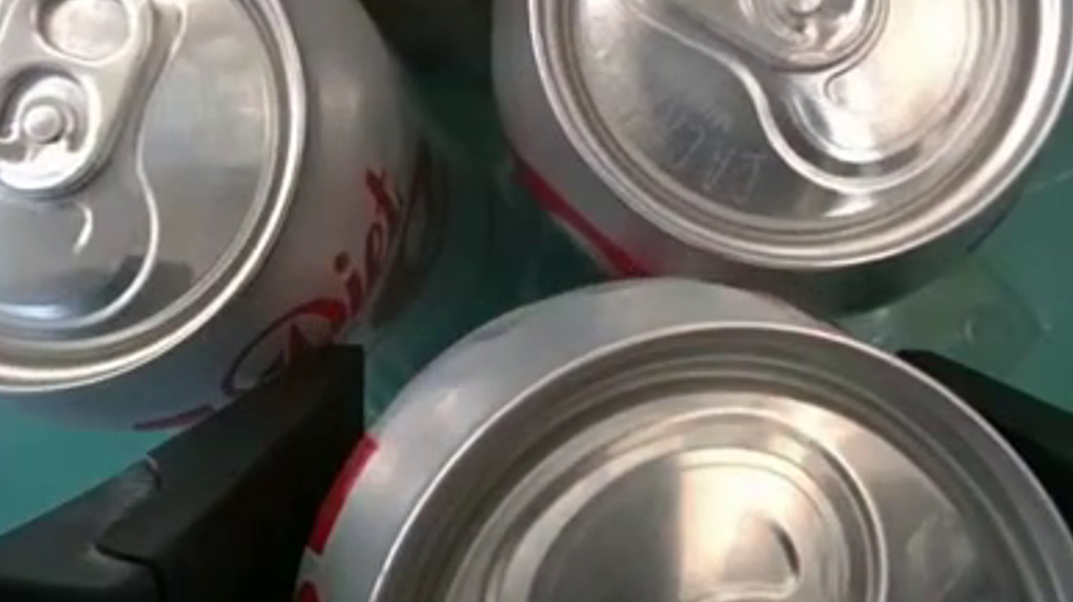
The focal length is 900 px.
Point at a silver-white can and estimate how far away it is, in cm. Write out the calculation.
Location: (700, 528)
Opposite edges: (334, 500), (1052, 500)
Span in the image = 1052 - 334 = 718 px
Physical span ~ 5.7 cm
Distance from the camera = focal length * physical span / span in the image = 900 * 5.7 / 718 = 7.1 cm
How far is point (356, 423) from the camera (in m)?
0.096
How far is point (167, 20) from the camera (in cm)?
10.0
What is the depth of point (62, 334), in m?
0.095
